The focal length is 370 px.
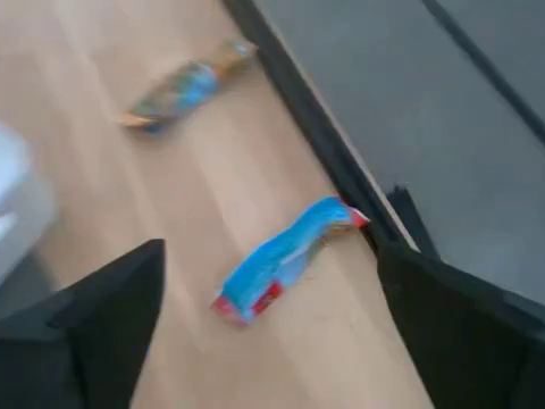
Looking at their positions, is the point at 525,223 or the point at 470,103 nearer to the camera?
the point at 525,223

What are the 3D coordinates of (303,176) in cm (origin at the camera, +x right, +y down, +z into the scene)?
(2.6, -2.4, 32.5)

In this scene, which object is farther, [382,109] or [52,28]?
[382,109]

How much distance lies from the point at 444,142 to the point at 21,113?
143.0cm

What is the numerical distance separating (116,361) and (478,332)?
7.1 cm

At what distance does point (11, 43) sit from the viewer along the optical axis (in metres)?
0.329

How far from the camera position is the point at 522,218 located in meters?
1.369

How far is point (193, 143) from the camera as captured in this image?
0.320 meters

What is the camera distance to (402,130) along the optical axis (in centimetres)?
142.2

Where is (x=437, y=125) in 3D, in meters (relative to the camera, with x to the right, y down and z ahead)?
(0.629, -0.303, 1.457)

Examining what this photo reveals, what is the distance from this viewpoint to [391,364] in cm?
28.3

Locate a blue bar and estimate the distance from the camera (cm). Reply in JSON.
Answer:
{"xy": [292, 260], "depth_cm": 27.4}

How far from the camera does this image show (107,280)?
75 millimetres

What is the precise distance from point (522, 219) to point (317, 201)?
1.347 metres

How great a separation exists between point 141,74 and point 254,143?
129mm

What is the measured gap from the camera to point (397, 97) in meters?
1.477

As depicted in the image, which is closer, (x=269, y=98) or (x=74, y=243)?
(x=74, y=243)

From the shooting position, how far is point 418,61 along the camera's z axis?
1.558 meters
